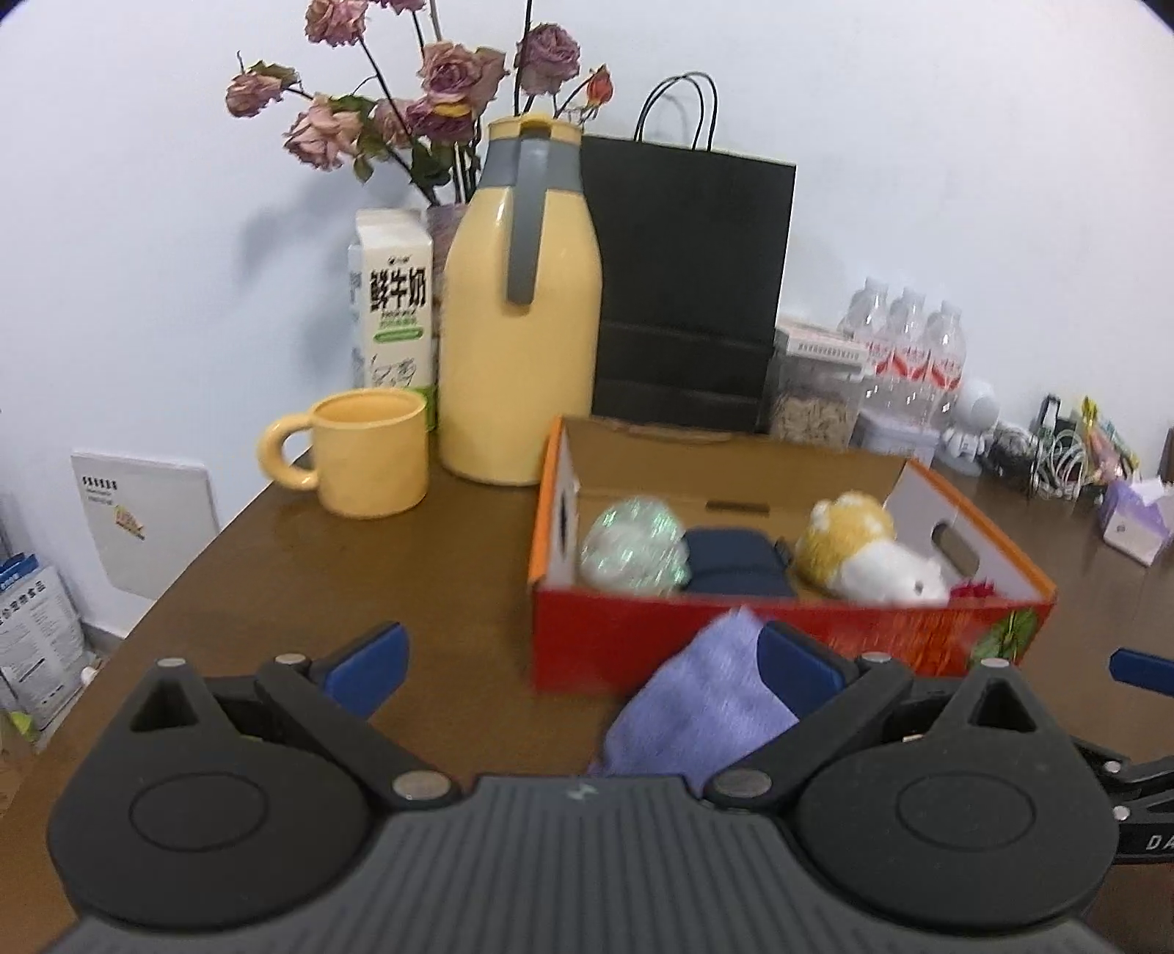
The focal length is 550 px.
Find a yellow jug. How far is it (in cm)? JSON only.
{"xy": [523, 276], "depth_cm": 37.4}
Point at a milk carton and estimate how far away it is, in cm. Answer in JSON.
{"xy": [393, 249], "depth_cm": 46.7}
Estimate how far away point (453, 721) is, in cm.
24.4
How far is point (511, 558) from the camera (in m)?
0.375
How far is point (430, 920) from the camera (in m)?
0.037
